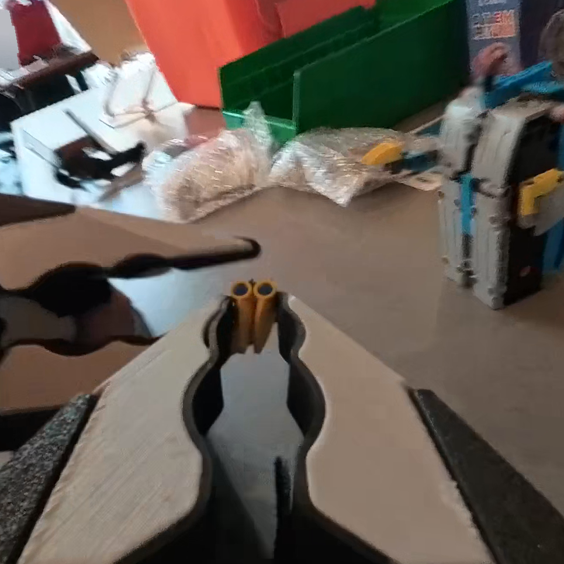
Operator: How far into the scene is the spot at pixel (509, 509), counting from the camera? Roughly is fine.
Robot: 7 centimetres
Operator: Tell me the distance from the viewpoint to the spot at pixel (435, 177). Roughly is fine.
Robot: 48 centimetres
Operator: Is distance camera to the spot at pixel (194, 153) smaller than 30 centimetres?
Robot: Nope
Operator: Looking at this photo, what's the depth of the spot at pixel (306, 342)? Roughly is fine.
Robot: 11 centimetres
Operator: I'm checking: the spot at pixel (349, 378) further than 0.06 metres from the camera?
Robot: Yep
